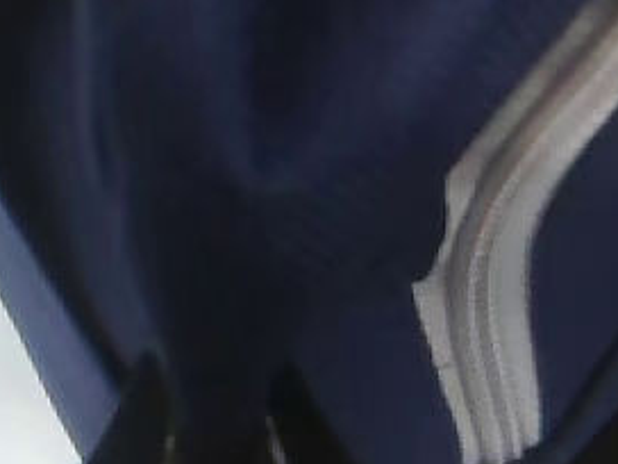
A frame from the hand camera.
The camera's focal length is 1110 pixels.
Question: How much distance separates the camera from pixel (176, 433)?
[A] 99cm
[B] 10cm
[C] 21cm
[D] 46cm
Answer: [B]

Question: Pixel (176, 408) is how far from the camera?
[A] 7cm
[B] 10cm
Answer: [B]

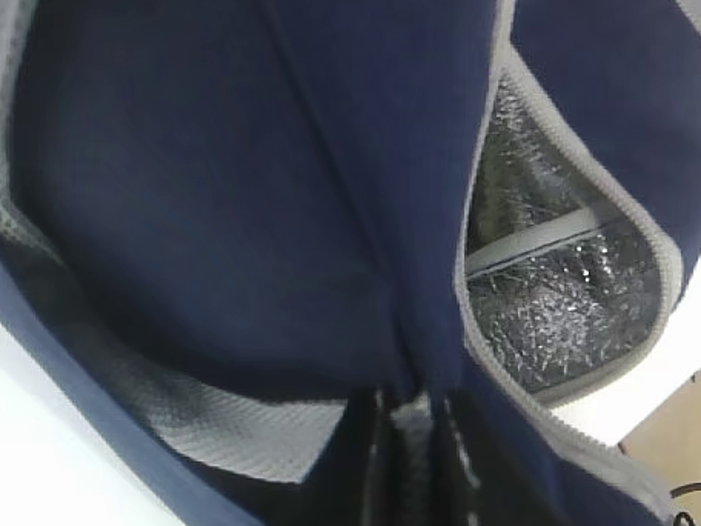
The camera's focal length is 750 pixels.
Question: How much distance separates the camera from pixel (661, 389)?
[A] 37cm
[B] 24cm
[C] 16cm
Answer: [A]

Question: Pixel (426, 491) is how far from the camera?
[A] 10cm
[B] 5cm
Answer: [A]

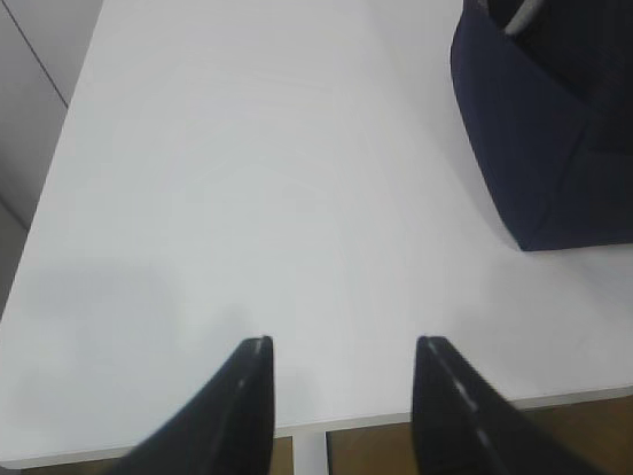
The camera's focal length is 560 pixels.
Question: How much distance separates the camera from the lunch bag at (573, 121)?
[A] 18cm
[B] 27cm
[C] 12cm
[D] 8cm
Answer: [B]

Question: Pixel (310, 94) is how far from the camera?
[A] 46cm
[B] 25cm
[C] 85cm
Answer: [A]

